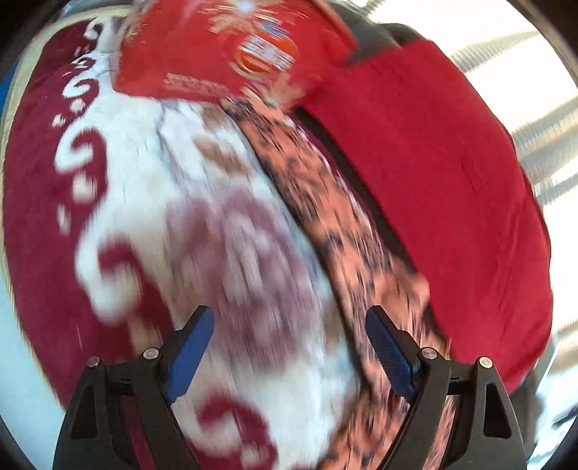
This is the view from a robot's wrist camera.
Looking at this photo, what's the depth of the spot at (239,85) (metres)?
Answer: The depth is 0.239m.
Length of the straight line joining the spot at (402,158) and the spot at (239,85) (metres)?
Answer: I get 0.353m.
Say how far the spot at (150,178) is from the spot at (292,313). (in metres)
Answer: Roughly 0.162m.
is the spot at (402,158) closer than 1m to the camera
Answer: yes
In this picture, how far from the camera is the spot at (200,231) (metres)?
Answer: The depth is 0.159m.
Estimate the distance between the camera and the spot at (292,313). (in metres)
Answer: Around 0.184m.
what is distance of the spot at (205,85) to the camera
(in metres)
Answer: Close to 0.208m.
